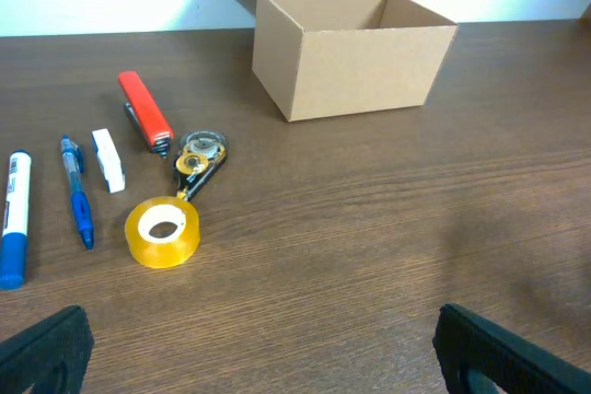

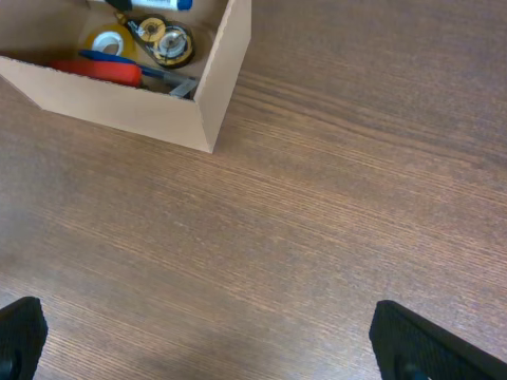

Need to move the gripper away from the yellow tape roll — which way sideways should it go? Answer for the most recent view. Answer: right
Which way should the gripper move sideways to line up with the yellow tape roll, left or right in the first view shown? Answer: left
